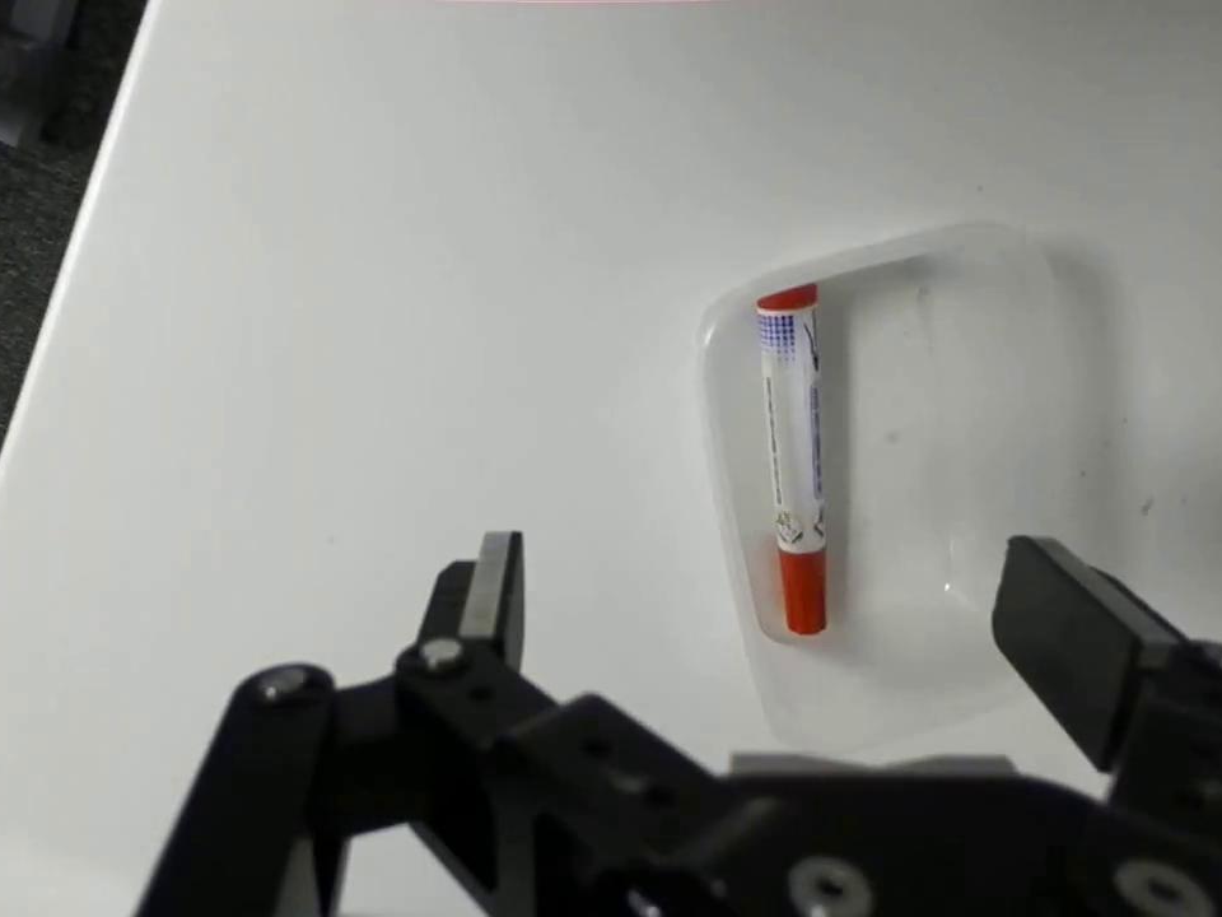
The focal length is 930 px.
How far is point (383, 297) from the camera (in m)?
0.296
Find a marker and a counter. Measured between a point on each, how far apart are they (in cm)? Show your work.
Marker: pixel (796, 434), depth ~ 31.8 cm
Counter: pixel (393, 320), depth ~ 29.8 cm
Difference in the image plane ~ 13.7 cm
Depth difference = 31.8 - 29.8 = 2.0 cm
Straight-line distance = sqrt(difference in the image plane**2 + depth difference**2) = sqrt(13.7**2 + 2.0**2) = 13.8 cm
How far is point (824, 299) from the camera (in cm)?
31.5
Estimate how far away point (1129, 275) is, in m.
0.327
